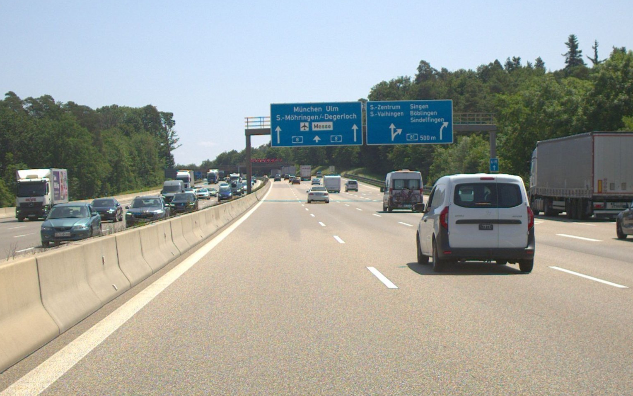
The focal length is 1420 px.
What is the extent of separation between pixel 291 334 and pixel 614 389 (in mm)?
4681

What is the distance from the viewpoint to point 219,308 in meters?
18.1

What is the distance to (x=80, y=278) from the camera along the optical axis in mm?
16564

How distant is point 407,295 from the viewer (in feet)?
66.2

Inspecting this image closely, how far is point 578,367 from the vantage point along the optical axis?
1227 cm

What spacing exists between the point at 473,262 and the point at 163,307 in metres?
7.64

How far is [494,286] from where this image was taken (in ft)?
72.3

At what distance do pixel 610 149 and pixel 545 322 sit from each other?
47.2 meters

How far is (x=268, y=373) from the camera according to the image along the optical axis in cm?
1185

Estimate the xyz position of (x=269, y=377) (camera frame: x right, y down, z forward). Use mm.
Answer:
(-382, 1462, 11674)

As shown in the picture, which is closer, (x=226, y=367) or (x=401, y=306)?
(x=226, y=367)

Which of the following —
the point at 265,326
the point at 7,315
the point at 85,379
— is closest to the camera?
the point at 85,379

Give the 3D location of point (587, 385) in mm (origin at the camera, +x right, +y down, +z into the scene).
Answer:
(2120, 1451, 11125)

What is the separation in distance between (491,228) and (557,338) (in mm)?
9443

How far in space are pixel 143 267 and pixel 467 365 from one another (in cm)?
1107

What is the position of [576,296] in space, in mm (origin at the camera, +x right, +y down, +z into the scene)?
(3646, 1371, 19982)

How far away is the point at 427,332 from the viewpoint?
15.2m

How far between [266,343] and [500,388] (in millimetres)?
3659

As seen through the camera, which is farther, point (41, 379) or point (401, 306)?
point (401, 306)

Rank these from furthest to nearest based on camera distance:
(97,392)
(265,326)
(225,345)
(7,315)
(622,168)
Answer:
(622,168) > (265,326) > (225,345) > (7,315) > (97,392)

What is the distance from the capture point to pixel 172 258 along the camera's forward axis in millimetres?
27267

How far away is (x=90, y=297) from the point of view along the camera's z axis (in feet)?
55.1
